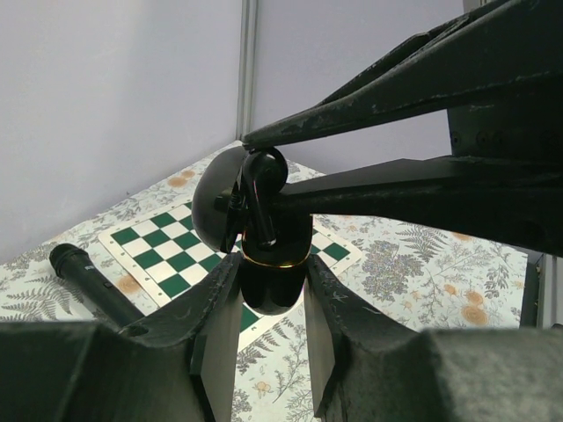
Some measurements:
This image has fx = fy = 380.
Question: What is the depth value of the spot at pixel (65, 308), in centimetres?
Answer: 51.7

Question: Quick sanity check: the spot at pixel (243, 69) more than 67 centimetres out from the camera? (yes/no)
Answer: yes

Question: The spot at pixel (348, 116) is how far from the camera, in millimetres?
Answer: 101

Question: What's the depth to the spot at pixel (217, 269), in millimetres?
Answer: 122

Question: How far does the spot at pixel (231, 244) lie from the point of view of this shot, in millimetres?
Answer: 120

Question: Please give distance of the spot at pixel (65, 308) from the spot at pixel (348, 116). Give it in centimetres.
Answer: 54.8

